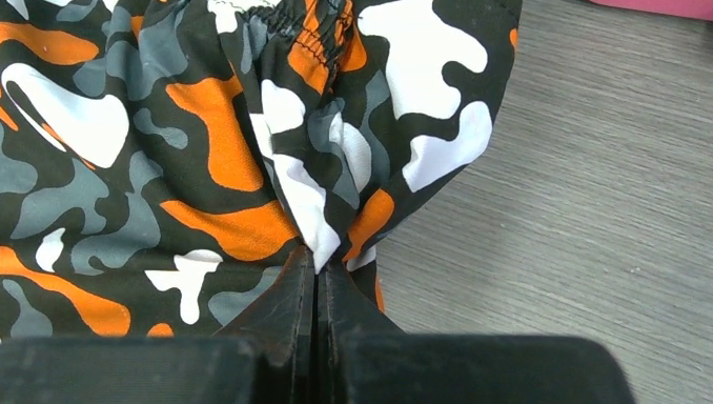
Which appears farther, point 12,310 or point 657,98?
point 657,98

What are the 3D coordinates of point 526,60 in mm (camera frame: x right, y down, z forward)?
(100, -84, 276)

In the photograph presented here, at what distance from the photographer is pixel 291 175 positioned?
0.131m

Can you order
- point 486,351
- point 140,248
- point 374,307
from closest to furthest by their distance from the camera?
point 486,351 < point 374,307 < point 140,248

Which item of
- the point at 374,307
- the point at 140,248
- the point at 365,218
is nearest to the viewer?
the point at 374,307

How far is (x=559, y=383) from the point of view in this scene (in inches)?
1.32

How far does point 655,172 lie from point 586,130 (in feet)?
0.140

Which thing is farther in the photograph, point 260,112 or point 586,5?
point 586,5

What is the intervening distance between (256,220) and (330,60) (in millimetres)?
57

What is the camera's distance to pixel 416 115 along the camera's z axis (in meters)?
0.138

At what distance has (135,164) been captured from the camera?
0.156 metres

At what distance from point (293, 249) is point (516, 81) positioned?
19.3 cm

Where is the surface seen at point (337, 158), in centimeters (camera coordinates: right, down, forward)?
(-0.6, -1.3, 13.7)

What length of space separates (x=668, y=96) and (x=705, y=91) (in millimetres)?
18

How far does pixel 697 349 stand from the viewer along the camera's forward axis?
0.828 feet

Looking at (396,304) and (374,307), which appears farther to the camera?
(396,304)

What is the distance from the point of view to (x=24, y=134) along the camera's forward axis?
6.82 inches

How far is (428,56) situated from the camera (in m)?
0.140

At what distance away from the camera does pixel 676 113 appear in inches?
10.35

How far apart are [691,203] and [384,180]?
8.23 inches

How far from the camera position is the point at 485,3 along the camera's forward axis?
0.142m

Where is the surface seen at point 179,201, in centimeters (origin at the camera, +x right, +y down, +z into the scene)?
(-6.2, 0.0, 15.6)
